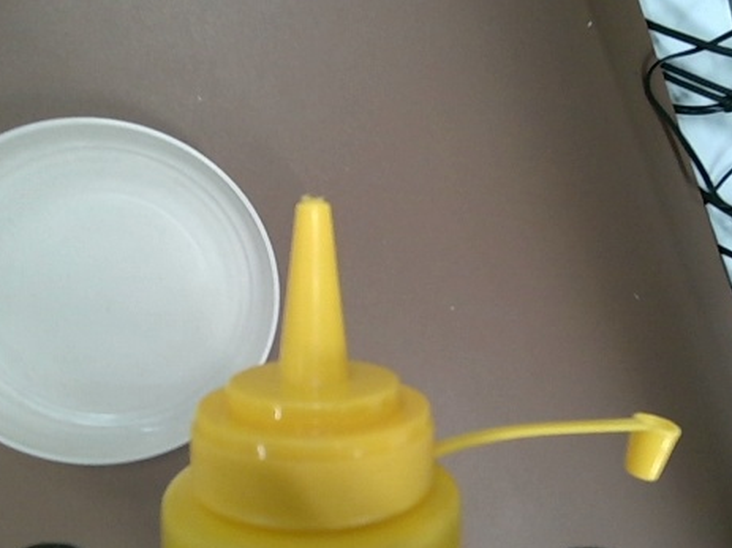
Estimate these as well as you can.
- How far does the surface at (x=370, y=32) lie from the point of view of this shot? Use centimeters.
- 39.0 centimeters
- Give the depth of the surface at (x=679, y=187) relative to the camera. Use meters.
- 0.467 meters
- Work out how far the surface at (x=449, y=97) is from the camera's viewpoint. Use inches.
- 16.1 inches
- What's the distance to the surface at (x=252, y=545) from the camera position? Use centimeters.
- 8.6 centimeters
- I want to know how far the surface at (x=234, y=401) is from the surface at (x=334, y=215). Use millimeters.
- 310 millimeters
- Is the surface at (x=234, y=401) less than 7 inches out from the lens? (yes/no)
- yes
